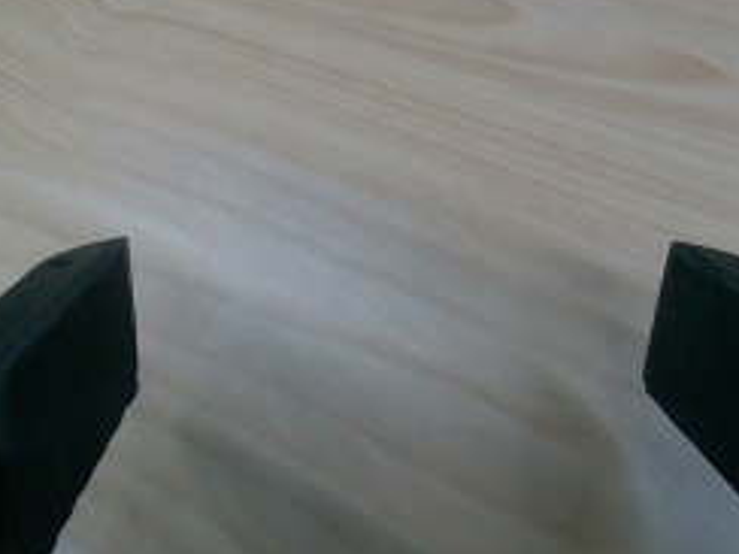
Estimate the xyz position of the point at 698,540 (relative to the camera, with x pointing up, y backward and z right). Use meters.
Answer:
(-0.040, -0.106, 0.050)

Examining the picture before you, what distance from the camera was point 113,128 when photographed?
144mm

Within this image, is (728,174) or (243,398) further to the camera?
(728,174)

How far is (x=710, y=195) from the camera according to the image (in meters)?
0.138

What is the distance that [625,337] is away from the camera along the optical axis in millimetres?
122

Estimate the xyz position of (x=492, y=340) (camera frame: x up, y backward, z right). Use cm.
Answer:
(-1.1, -12.1, 2.2)

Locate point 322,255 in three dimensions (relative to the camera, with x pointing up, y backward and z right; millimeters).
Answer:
(4, -129, -9)

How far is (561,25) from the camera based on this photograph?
16.2 cm

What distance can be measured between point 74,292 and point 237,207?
6.4 cm

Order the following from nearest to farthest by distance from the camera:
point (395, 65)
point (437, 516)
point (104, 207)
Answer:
point (437, 516) < point (104, 207) < point (395, 65)

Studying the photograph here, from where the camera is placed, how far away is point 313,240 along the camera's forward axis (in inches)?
5.15

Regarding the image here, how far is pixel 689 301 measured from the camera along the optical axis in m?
0.088

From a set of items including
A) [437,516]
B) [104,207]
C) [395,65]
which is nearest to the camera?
[437,516]

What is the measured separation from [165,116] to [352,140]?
4.3 cm

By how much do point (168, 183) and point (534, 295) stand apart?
78mm

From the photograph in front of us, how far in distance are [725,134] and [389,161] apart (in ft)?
0.240

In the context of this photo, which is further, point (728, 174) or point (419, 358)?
point (728, 174)

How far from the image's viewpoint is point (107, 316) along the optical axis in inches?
3.18

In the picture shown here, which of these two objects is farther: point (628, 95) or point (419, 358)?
point (628, 95)

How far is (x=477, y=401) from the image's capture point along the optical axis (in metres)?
0.116

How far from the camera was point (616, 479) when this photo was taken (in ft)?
0.362

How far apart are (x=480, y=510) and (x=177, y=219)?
0.260 ft
